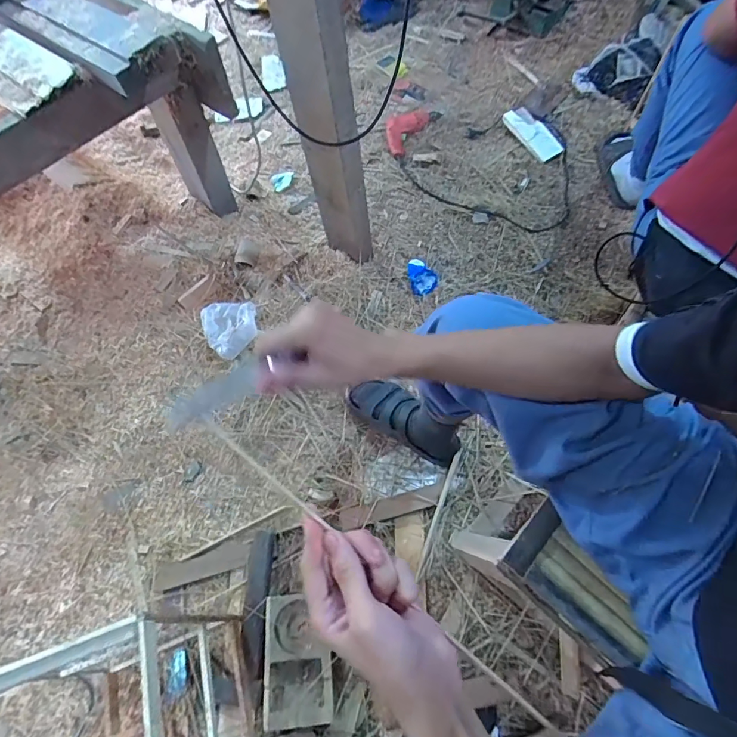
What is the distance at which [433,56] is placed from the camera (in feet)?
5.16

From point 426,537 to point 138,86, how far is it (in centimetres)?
99.1

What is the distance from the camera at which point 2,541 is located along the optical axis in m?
0.92

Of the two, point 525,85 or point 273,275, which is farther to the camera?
point 525,85

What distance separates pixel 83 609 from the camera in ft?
2.79

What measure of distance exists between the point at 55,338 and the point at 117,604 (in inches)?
25.91

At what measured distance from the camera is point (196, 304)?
1.14 m

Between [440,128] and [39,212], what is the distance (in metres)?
1.26

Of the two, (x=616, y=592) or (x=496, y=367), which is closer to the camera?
(x=496, y=367)

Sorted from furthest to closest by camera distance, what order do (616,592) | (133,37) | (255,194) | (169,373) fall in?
(255,194)
(169,373)
(133,37)
(616,592)

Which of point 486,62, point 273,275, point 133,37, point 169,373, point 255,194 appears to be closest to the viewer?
point 133,37

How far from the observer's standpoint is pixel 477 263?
3.894ft

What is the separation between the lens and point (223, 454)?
977mm

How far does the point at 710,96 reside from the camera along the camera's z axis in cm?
74.3

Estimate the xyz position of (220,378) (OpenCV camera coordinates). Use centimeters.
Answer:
(-35.7, 2.3, 104.9)

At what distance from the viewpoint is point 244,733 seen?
725 mm

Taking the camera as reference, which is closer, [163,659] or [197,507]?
[163,659]

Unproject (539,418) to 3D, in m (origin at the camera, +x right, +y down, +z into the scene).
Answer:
(0.175, 0.050, 0.447)

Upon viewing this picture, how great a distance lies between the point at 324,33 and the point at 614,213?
952mm

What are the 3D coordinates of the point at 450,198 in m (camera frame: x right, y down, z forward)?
(0.249, -0.514, 1.296)

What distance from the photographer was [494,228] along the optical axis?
1.23m

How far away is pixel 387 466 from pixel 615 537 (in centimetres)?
50.7

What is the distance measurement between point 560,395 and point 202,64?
978 mm
